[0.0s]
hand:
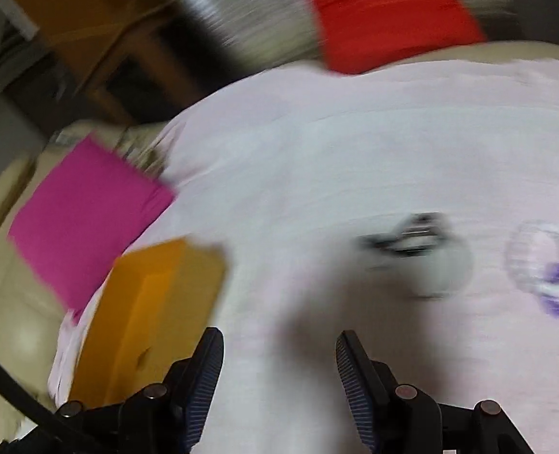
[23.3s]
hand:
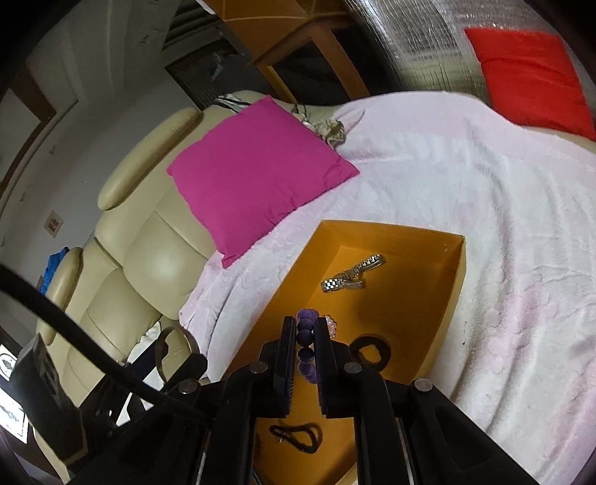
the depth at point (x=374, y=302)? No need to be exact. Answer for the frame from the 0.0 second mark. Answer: Approximately 210 millimetres
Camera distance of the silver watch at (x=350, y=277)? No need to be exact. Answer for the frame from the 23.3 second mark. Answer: Approximately 293 millimetres
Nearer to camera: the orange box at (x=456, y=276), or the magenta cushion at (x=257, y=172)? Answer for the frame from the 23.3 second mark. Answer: The orange box
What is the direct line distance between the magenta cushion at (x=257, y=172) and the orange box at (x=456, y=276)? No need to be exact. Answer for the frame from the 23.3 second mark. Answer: Approximately 448 millimetres
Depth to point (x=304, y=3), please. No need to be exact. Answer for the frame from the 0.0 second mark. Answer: Approximately 723 millimetres
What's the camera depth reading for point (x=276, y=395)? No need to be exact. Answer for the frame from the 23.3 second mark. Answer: Approximately 74 millimetres
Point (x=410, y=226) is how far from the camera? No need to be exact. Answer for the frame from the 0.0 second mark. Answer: Approximately 233 millimetres
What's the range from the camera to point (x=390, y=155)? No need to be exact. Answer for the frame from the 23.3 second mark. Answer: Approximately 463 millimetres
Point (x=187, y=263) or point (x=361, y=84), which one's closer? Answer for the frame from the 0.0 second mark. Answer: Point (x=187, y=263)
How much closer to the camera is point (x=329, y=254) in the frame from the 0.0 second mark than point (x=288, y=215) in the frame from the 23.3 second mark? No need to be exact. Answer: 236 millimetres
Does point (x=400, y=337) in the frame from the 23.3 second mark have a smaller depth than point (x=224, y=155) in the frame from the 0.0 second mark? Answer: Yes
